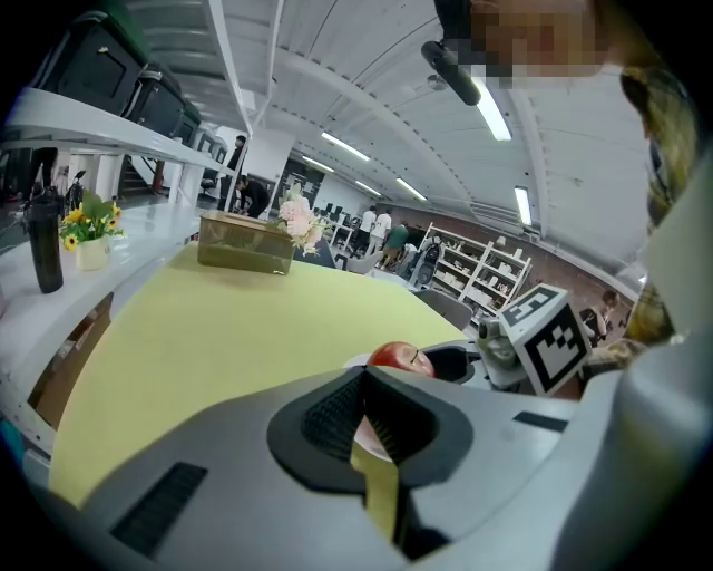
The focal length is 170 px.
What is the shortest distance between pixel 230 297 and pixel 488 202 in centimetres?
498.7

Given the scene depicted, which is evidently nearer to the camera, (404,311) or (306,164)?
(404,311)

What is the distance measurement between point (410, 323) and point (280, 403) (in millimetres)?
421

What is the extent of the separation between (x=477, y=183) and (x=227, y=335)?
440.1 centimetres

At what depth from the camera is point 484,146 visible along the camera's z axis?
1.750 m

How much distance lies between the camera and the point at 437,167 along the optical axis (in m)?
2.871

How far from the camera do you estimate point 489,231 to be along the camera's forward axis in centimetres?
372.8

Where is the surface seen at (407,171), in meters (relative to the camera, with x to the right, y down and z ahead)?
(1.314, -3.082, 3.981)

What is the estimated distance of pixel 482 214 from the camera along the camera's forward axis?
352.8cm

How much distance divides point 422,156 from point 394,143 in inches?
28.74

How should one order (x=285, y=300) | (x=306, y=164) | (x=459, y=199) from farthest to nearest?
(x=306, y=164), (x=459, y=199), (x=285, y=300)

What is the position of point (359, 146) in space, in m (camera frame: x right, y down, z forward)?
(0.014, -3.556, 3.630)

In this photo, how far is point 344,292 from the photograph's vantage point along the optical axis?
454mm

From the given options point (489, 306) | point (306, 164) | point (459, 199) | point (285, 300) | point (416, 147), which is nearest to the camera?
point (285, 300)

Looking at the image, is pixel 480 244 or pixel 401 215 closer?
pixel 480 244

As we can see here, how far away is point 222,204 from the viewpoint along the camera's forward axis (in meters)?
2.683

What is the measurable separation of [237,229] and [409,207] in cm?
602.5

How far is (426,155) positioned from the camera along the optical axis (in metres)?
2.628

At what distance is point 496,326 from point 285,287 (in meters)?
0.368

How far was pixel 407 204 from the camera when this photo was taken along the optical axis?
5.254 metres

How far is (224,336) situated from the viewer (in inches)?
6.96

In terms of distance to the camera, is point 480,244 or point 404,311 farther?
point 480,244

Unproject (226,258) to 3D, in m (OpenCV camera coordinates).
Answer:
(-0.274, -0.055, 0.296)
